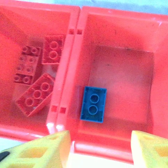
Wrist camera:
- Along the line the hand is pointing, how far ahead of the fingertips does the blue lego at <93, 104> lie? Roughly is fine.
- 10 centimeters
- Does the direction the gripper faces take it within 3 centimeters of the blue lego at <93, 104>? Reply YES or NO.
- NO
